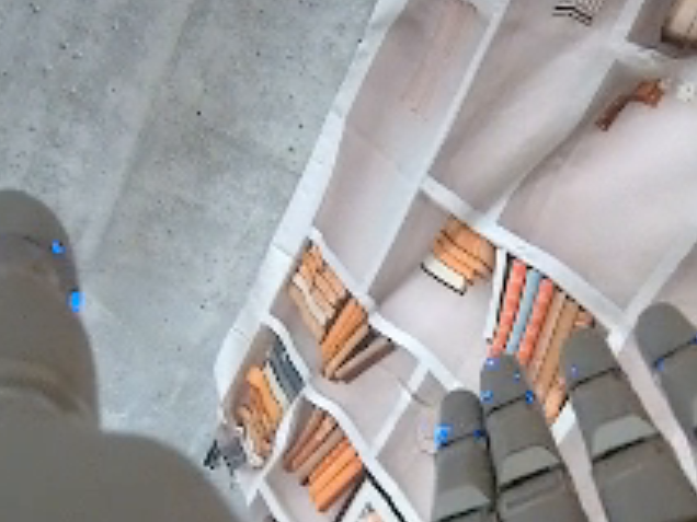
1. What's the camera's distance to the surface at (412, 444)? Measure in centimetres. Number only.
80.4
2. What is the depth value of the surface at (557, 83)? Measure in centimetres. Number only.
76.4
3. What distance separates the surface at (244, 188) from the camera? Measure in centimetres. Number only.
110.7
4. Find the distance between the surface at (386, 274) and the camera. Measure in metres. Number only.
0.911
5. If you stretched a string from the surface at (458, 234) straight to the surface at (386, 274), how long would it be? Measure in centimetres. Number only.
13.6
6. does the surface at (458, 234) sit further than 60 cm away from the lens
Yep.
